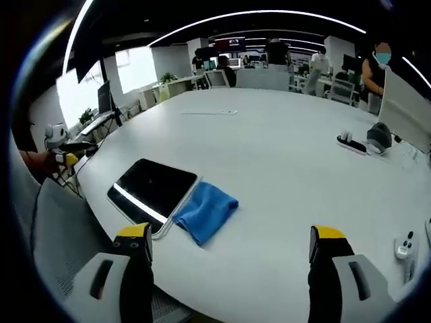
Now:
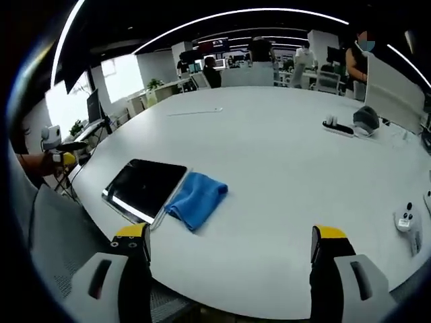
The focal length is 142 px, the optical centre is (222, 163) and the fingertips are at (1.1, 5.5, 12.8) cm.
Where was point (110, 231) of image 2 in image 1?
[113, 232]
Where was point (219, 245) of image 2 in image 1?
[225, 261]
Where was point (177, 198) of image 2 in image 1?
[186, 209]
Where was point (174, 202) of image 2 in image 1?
[183, 214]
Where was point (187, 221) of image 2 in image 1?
[195, 235]
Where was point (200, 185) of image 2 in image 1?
[210, 197]
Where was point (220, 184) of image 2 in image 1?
[231, 199]
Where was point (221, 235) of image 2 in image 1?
[227, 250]
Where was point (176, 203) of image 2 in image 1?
[184, 215]
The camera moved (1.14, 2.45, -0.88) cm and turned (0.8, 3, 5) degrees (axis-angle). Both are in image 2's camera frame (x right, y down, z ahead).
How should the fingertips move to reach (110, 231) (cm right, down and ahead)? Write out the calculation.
Same point in image 1: (113, 232)
Lens distortion: too large to triangulate
Estimated depth ≈ 19.0 cm
Right of the camera ≈ -22.3 cm
Down from the camera ≈ 13.5 cm
Offset = (right, down, depth) - fingertips = (-22.3, 13.5, 19.0) - (1.1, 5.5, 12.8) = (-23.4, 8.0, 6.2) cm
If I closed now, would that point be between the fingertips? no
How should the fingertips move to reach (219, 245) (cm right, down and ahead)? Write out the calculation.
Same point in image 1: (225, 261)
Lens distortion: too large to triangulate
Estimated depth ≈ 16.9 cm
Right of the camera ≈ -0.4 cm
Down from the camera ≈ 11.3 cm
Offset = (right, down, depth) - fingertips = (-0.4, 11.3, 16.9) - (1.1, 5.5, 12.8) = (-1.5, 5.8, 4.1) cm
If I closed now, would that point be between the fingertips? no
